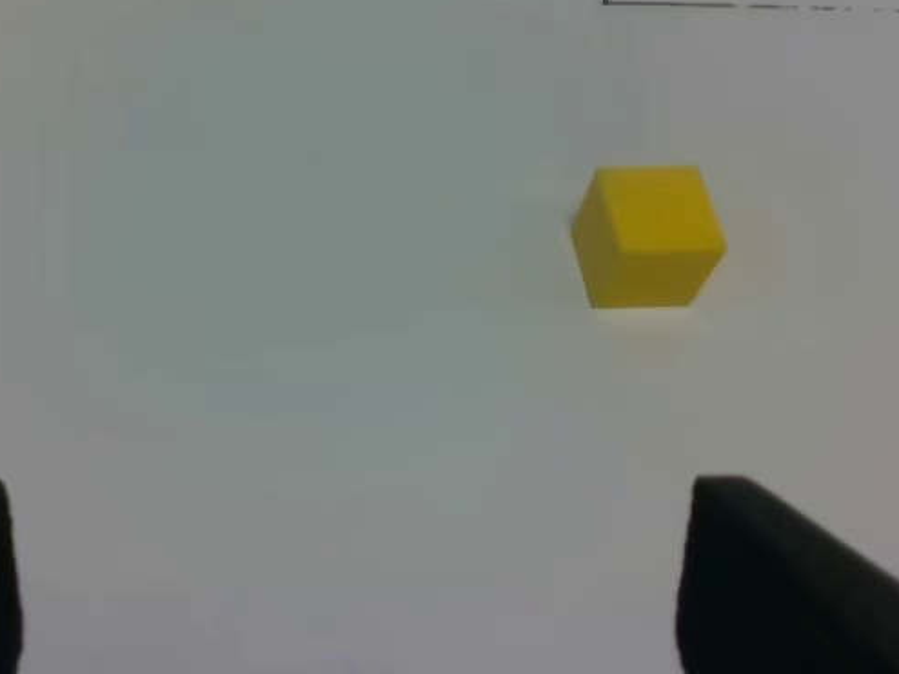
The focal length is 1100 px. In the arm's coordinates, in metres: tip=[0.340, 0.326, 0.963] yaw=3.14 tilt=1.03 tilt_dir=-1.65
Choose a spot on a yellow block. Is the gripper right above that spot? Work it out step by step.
Yellow block: at (647, 235)
Where the gripper would land: below the picture
Gap right in the picture ≈ 0.120 m
Gap up in the picture ≈ 0.161 m
Picture right, in the arm's axes = (cos(yaw), sin(yaw)) = (cos(3.14), sin(3.14)) = (-1.000, 0.002)
Picture up, in the arm's axes = (-sin(yaw), cos(yaw)) = (-0.002, -1.000)
Move = gap right × picture right + gap up × picture up = 0.120 × (-1.000, 0.002) + 0.161 × (-0.002, -1.000) = (-0.120, -0.161) m
Goal = tip + move = (0.340, 0.326) + (-0.120, -0.161) = (0.220, 0.165) m
Distance to move = √((-0.120)² + (-0.161)²) = 0.201 m
Lined up (within 0.02 m)? 0.201 ≥ 0.02, so no
